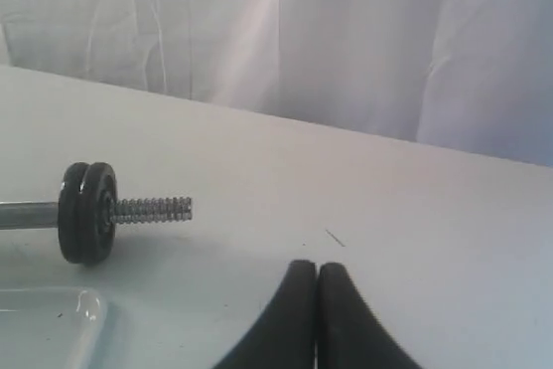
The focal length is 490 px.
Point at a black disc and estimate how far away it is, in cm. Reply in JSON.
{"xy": [97, 192], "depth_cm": 42.4}
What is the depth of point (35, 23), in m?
0.83
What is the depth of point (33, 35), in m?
0.85
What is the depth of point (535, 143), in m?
0.69
